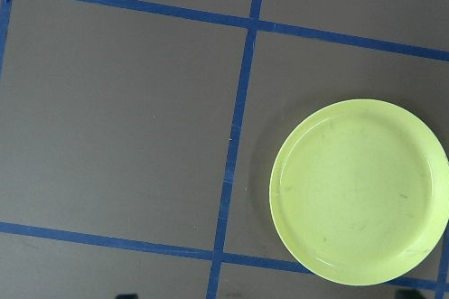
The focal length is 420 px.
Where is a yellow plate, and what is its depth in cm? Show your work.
Location: (361, 190)
Edges: (295, 257), (426, 126)
Apparent size = √((426 - 295)² + (257 - 126)²) = 185 px
Real size ≈ 18.5 cm
Depth = focal length × real size / apparent size = 420 × 18.5 / 185 = 42.0 cm
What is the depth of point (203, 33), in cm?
41.6
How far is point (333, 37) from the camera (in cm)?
42.2
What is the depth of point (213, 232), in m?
0.422
